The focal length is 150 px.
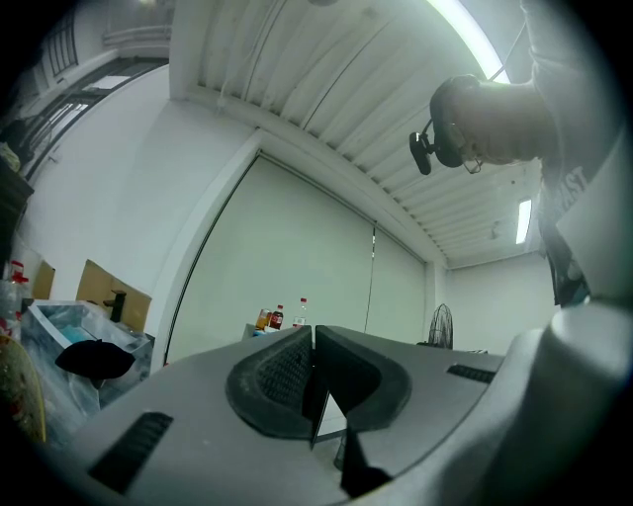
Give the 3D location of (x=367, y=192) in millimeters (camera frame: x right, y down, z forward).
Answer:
(625, -735, 1683)

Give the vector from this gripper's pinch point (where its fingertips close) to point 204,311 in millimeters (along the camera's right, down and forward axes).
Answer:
(-764, 349, 727)

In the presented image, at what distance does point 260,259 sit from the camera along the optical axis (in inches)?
44.32

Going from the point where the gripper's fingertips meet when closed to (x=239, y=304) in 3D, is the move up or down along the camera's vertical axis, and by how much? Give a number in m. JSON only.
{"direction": "down", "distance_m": 0.320}

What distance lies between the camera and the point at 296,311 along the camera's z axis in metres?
1.16

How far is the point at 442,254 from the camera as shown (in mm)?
2722

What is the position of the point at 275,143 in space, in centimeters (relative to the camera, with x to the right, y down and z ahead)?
(-40.8, -110.7, 129.0)

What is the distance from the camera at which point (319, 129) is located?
1.33m

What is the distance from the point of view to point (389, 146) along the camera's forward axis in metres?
1.32

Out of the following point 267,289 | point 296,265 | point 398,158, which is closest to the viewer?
point 267,289

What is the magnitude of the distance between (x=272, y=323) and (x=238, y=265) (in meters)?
0.55

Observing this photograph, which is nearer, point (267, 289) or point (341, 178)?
point (267, 289)

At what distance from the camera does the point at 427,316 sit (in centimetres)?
220.8

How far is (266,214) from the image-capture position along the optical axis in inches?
48.83

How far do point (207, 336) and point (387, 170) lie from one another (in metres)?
2.38

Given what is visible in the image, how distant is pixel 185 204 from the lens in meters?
0.76

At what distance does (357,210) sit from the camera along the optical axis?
6.063 feet

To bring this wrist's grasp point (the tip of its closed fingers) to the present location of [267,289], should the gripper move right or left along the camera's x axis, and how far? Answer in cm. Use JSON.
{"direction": "left", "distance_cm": 37.7}

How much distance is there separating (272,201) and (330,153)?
34.06 inches

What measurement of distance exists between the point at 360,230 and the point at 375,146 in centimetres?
99.2

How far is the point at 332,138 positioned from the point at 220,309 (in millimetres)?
1925

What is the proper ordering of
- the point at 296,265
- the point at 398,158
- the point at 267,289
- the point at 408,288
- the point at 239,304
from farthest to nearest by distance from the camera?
the point at 408,288 > the point at 398,158 > the point at 296,265 > the point at 267,289 > the point at 239,304

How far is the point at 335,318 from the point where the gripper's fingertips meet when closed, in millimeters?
1356

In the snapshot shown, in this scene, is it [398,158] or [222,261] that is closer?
[222,261]

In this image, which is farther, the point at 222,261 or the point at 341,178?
the point at 341,178

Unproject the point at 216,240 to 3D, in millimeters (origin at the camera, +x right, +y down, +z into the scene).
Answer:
(-742, -90, 992)

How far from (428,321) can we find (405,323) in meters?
0.80
